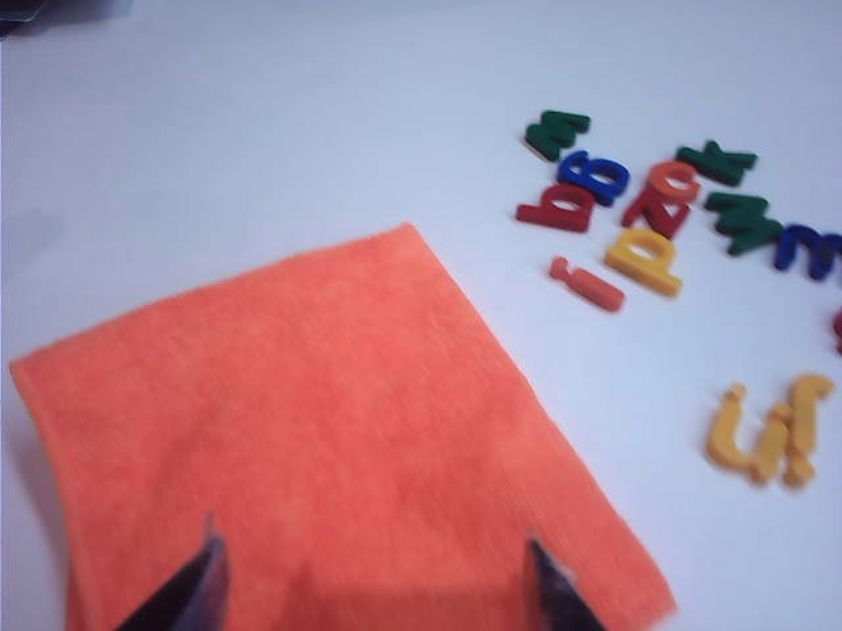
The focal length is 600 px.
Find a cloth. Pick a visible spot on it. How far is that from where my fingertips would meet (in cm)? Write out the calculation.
Where the fingertips would meet: at (372, 546), depth ≈ 9.6 cm
Cloth: at (322, 400), depth ≈ 19.1 cm
Ahead = object depth - fingertip depth = 19.1 - 9.6 = 9.5 cm
Right of the fingertips ≈ -2.5 cm
Down from the fingertips ≈ -0.9 cm
Distance = √(ahead² + right² + down²) = √(9.5² + (-2.5)² + (-0.9)²) = 9.9 cm
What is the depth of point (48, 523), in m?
0.187
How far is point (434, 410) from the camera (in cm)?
19.0
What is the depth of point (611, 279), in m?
0.240
